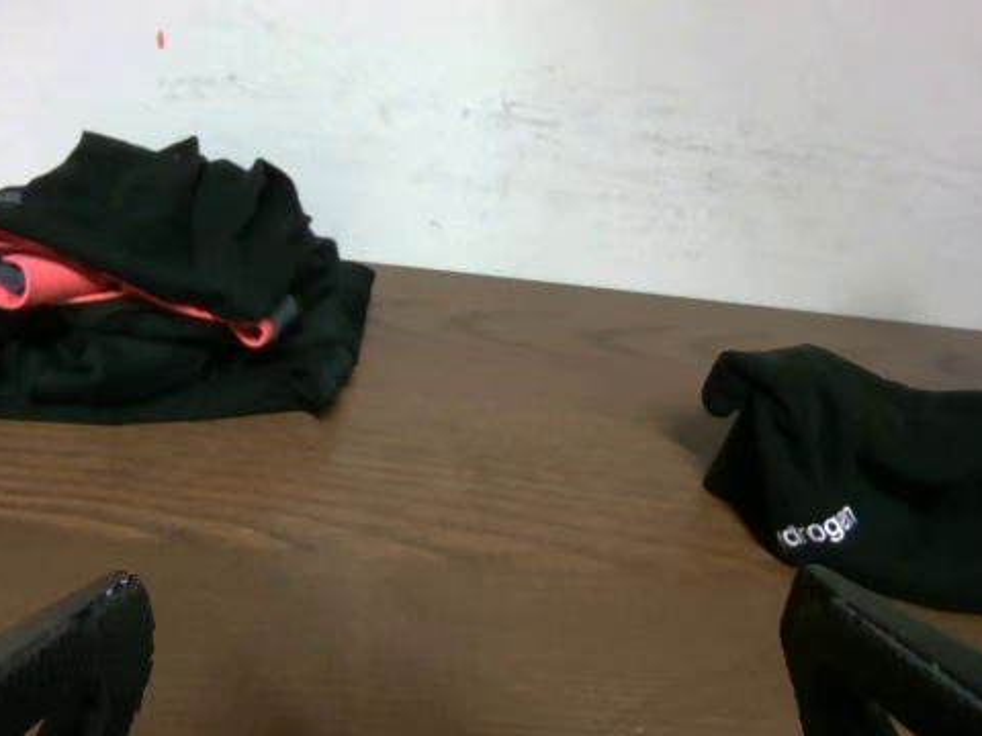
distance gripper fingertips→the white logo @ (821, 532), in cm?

Roughly 30.8 centimetres.

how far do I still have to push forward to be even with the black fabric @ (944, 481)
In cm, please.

Roughly 21.0 centimetres.

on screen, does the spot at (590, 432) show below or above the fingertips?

Above.

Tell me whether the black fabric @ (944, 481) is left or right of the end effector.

Right.

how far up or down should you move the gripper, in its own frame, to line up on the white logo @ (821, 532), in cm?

Down 15.0 centimetres.

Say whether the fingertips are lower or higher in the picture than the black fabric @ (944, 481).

Lower.

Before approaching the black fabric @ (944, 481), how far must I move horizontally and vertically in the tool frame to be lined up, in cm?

Right 25.3 centimetres; down 13.0 centimetres.

